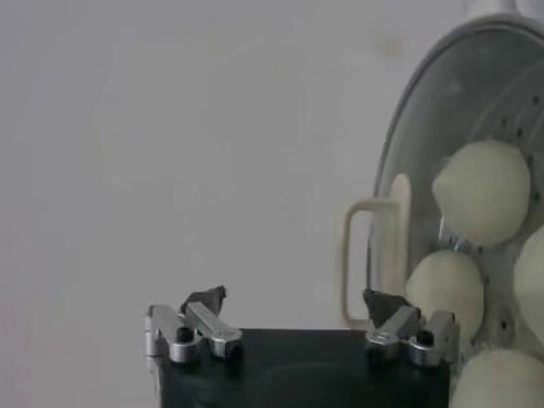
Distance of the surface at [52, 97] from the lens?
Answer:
58.4 cm.
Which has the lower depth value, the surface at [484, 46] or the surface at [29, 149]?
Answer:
The surface at [484, 46].
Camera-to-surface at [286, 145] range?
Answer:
59.5 cm.
